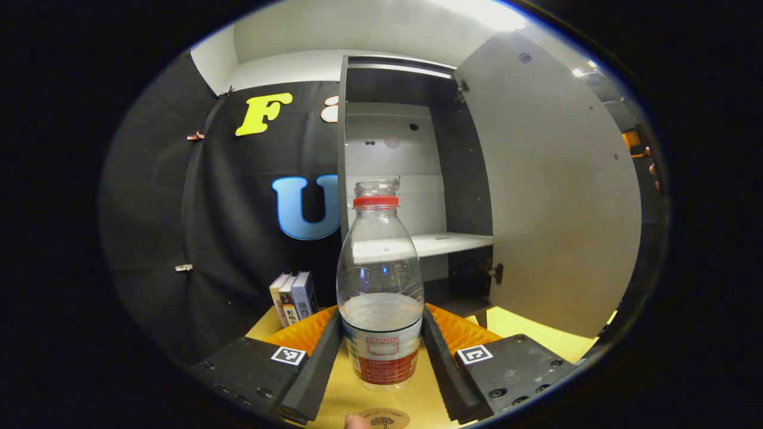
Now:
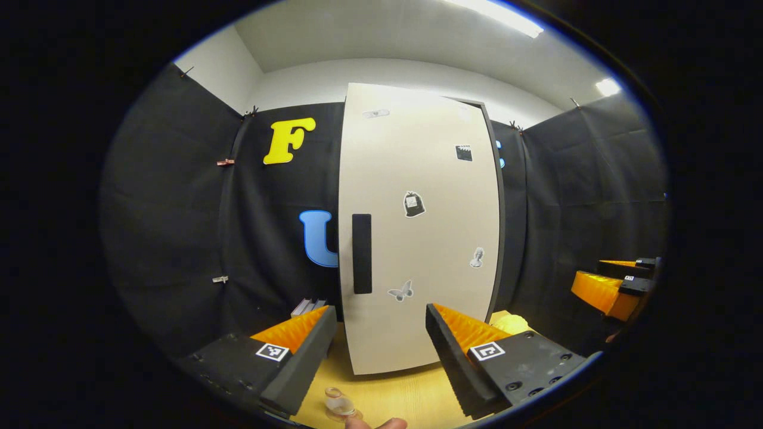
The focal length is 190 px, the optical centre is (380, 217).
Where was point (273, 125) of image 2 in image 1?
[248, 100]
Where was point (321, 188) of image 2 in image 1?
[296, 156]
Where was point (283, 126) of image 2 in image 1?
[259, 101]
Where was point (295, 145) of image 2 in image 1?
[271, 116]
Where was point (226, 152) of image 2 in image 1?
[197, 127]
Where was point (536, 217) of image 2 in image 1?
hidden
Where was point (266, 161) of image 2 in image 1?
[238, 132]
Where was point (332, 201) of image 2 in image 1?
[309, 167]
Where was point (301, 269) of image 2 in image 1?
[273, 245]
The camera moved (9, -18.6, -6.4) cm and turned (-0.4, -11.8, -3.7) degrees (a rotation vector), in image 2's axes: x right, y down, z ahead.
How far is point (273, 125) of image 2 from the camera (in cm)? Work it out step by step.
Match in image 1: (248, 100)
Lens distortion: too large to triangulate
Depth by eye: about 88.3 cm
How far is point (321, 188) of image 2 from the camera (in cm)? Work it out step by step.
Match in image 1: (296, 156)
Lens distortion: too large to triangulate
Depth by eye: about 89.8 cm
